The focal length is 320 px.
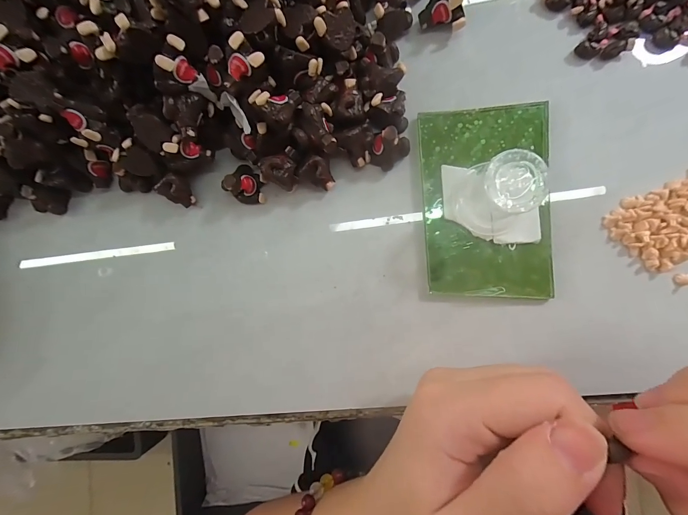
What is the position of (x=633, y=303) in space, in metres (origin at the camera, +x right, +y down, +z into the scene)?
(0.151, 0.024, 0.169)

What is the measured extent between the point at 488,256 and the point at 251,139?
0.147 m

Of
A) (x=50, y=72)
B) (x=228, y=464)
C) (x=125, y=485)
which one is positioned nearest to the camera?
(x=50, y=72)

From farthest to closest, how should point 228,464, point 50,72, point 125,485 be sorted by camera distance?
point 125,485 → point 228,464 → point 50,72

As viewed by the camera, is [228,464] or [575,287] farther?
[228,464]

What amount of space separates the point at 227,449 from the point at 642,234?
1176 millimetres

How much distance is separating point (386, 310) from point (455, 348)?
0.140ft

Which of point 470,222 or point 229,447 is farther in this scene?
point 229,447

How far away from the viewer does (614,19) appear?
17.3 cm

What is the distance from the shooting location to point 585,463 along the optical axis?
93mm

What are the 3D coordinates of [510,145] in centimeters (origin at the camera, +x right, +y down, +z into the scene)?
(9.0, -6.1, 17.6)

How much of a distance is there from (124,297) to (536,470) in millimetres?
248

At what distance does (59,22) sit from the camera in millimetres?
164

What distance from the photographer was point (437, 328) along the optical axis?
0.182 meters

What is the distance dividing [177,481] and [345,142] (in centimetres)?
105.1

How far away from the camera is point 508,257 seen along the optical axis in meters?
0.174

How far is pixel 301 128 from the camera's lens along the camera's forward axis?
0.556 ft

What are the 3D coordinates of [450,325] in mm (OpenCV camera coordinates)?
(59, 38, 181)

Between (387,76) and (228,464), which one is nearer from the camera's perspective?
(387,76)

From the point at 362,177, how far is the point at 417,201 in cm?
3.5

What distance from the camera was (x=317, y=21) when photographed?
15.8 cm

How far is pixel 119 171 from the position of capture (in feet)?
0.607

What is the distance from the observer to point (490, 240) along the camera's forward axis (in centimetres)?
17.4
